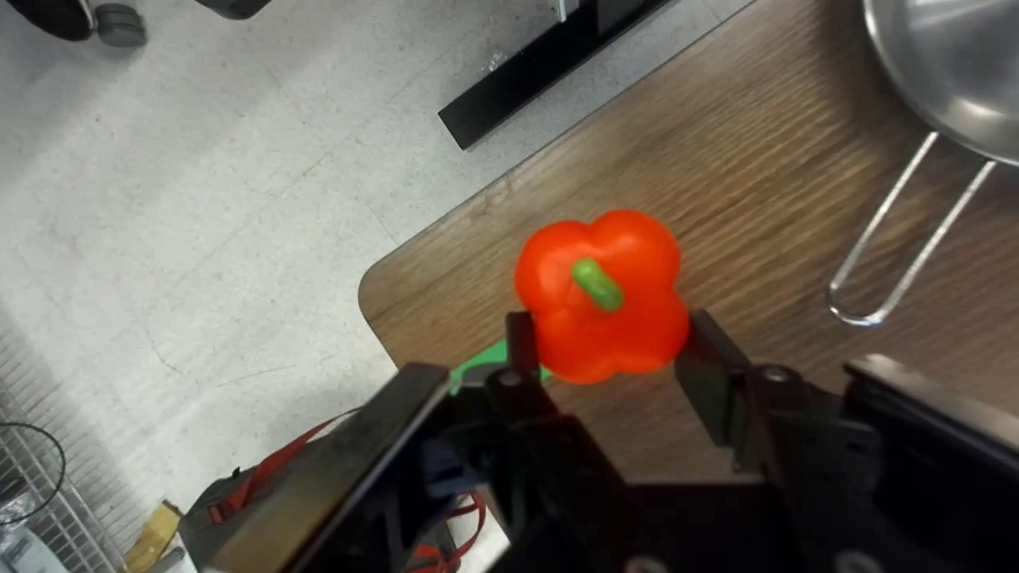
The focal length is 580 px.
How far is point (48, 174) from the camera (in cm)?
103.3
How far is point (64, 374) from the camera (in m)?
1.061
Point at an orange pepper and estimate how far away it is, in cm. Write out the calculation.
Location: (613, 322)
Edges: (588, 223), (616, 374)
Apparent size = √((616 − 588)² + (374 − 223)²) = 154 px
Actual size ≈ 4.1 cm
Depth = focal length × actual size / apparent size = 580 × 4.1 / 154 = 15.4 cm
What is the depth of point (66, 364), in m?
1.059
